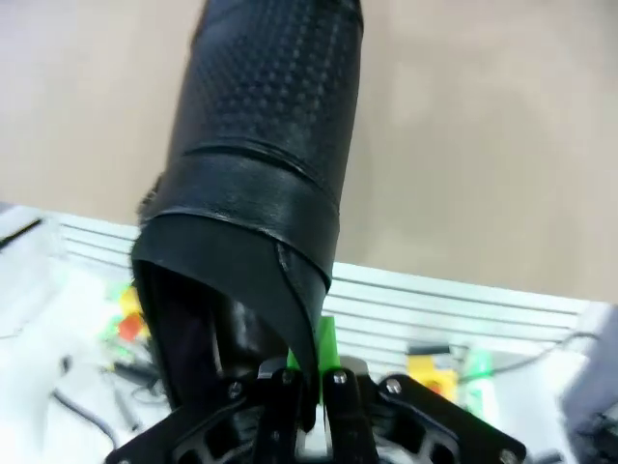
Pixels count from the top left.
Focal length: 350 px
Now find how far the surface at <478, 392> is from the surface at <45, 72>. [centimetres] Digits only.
76.0
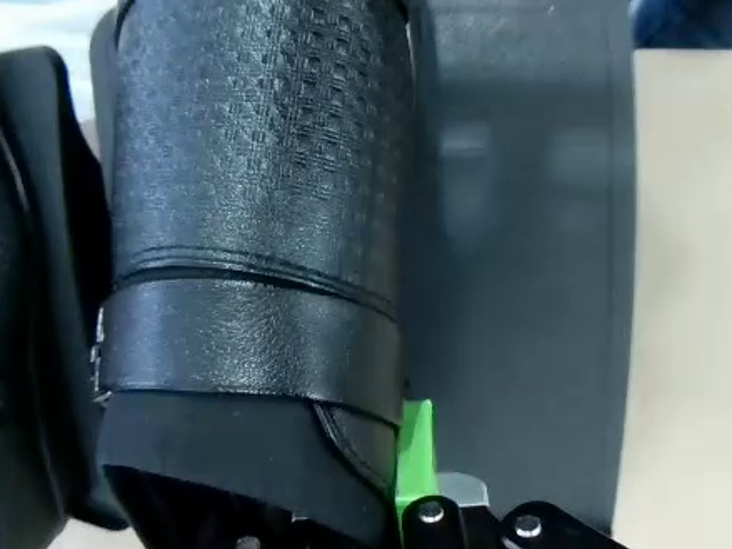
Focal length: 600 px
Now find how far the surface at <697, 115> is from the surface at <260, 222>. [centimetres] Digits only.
27.3
